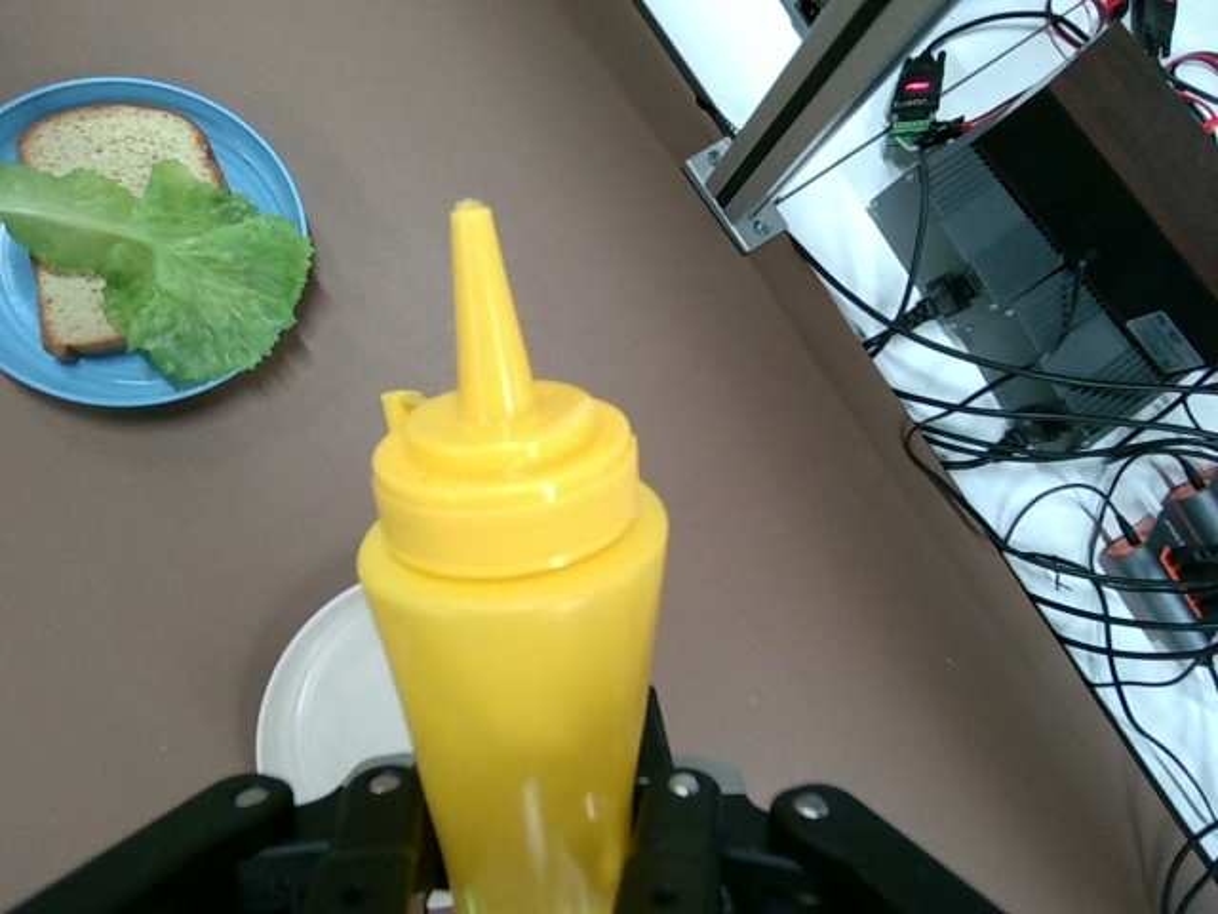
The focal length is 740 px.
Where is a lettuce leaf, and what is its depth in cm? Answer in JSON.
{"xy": [204, 275], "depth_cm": 41.6}
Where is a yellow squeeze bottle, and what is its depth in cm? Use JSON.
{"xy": [514, 551], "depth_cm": 8.7}
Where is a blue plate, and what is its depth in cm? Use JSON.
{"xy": [124, 379], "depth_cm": 43.4}
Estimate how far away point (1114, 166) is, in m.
0.461
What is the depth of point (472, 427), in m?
0.091
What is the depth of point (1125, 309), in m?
0.522
